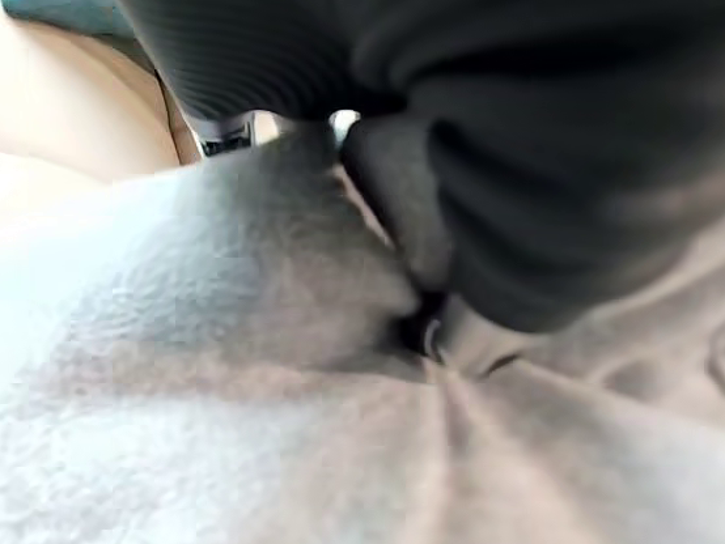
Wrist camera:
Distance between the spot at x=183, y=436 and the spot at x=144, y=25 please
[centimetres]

6.8

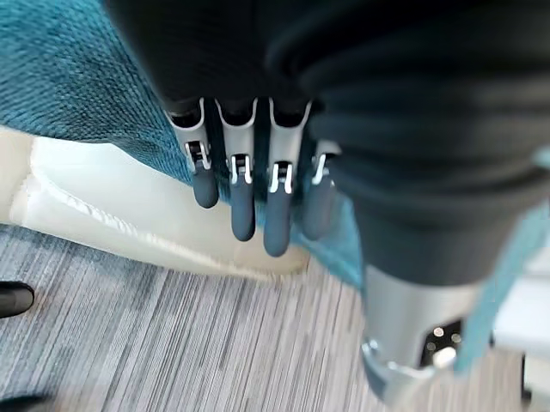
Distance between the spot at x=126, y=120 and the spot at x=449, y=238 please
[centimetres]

11.6

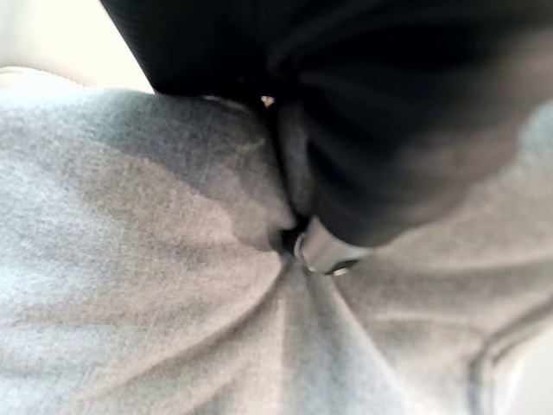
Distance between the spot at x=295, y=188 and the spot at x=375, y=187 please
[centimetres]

2.8

